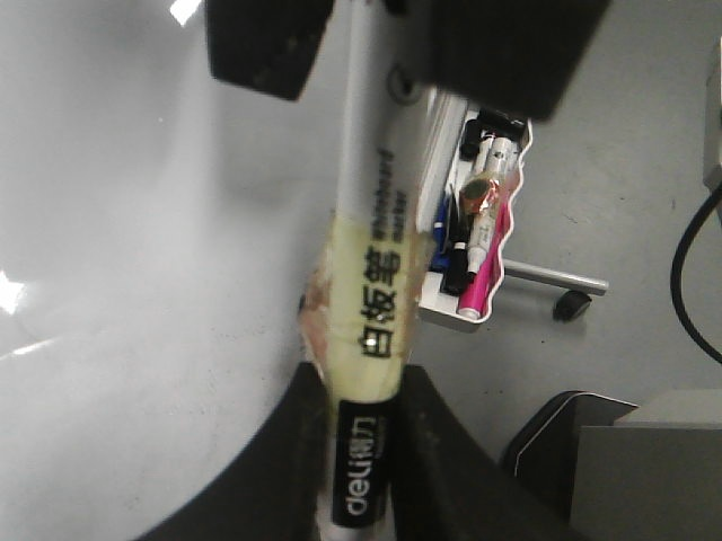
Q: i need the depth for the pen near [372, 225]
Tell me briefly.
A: Depth: 0.09 meters.
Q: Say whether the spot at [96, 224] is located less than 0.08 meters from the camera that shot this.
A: Nope.
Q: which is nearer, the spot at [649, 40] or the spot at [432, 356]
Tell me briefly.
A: the spot at [432, 356]
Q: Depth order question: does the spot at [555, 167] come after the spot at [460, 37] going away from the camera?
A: Yep.
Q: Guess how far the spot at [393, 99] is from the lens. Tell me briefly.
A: Looks like 0.08 meters.
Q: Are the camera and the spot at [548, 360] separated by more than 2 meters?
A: Nope.
